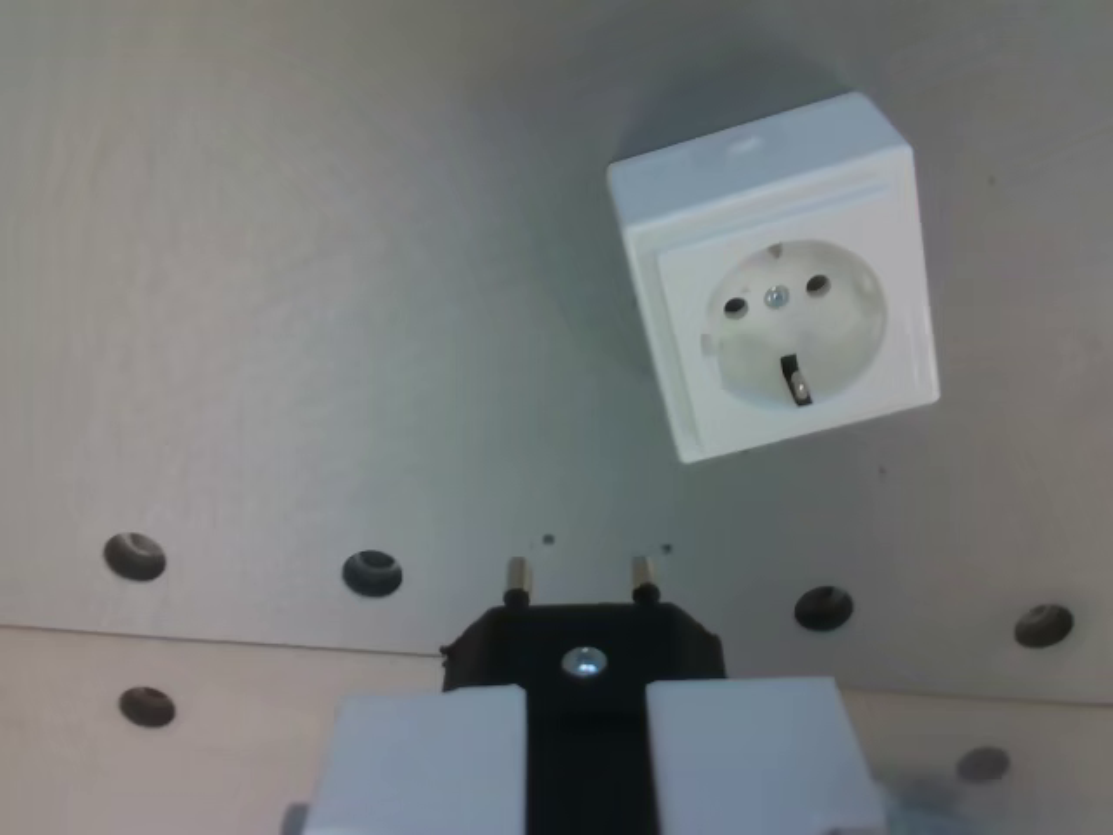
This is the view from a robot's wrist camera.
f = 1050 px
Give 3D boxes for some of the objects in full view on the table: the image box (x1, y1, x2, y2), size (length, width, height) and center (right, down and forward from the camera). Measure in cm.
- white power socket: [609, 94, 939, 463], [6.2, 6.1, 5.1], [5.0, -3.4, 25.0] cm

